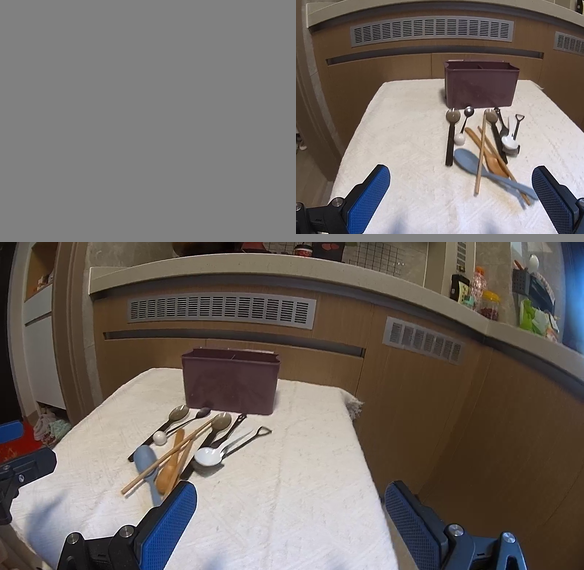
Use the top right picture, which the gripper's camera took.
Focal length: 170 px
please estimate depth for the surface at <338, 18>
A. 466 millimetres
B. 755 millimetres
A
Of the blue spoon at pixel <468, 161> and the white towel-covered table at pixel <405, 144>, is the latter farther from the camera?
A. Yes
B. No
A
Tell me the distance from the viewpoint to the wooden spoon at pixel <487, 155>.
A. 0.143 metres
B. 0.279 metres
B
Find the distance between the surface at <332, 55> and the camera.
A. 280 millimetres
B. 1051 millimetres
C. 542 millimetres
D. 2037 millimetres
C
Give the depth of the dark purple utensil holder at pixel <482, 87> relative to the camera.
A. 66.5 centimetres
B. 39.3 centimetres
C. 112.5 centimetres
B
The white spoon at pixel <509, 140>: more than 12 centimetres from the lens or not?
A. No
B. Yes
B
